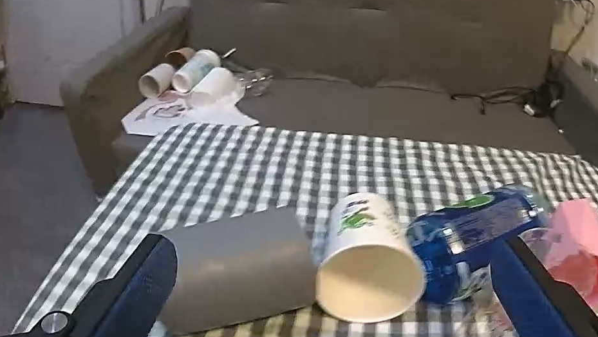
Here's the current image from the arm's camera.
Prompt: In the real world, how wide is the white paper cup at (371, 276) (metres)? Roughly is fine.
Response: 0.06 metres

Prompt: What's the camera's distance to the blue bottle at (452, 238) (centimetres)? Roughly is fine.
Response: 24 centimetres

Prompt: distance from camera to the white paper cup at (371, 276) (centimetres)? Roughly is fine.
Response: 25 centimetres

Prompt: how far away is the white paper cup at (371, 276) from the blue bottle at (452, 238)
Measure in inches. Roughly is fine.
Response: 2 inches

